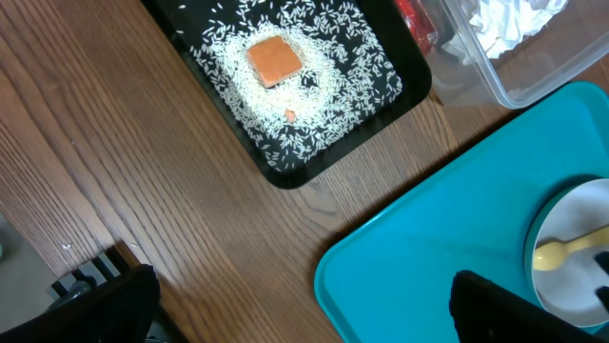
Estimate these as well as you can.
> I'd like the distance from the camera to the spot at (x=363, y=171).
1) 34 cm 2) 9 cm 3) 17 cm
1) 34 cm
> Range to the spot at (x=207, y=184)?
1) 7 cm 2) 31 cm 3) 12 cm 4) 19 cm
2) 31 cm
> Please report the distance between the lens and the spot at (x=242, y=329).
1) 61 cm 2) 114 cm 3) 33 cm 4) 18 cm
3) 33 cm
> At what distance from the camera does the spot at (x=99, y=145) appear?
1) 11 cm 2) 18 cm 3) 29 cm
3) 29 cm
> In three-dimensional space, how far apart are the spot at (x=38, y=92) and the spot at (x=242, y=329)?
1) 15 cm 2) 30 cm
2) 30 cm
> Is the gap between the camera and the spot at (x=38, y=92) smaller than 70 cm?
1) Yes 2) No
1) Yes
> How far does the camera sit from the spot at (x=341, y=70)?
1) 136 cm 2) 51 cm 3) 83 cm 4) 32 cm
4) 32 cm
